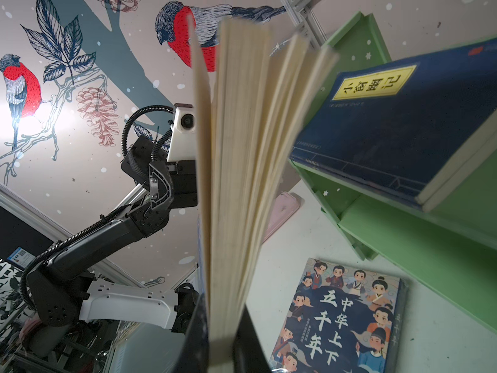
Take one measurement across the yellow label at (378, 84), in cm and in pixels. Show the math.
Actual span ≈ 8.2 cm
Edge pixels: (335, 93), (408, 79)
Span in pixels = √((408 - 335)² + (93 - 79)²) = 74 px
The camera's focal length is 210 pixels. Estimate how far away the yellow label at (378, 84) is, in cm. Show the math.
Distance = focal length · actual span / span in pixels = 210 · 8.2 / 74 = 23.3 cm
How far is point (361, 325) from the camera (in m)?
0.335
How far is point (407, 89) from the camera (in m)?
0.193
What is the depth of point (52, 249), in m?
0.413
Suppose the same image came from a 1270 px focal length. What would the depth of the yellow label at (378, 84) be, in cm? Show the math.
Distance = focal length · actual span / span in pixels = 1270 · 8.2 / 74 = 140.7 cm
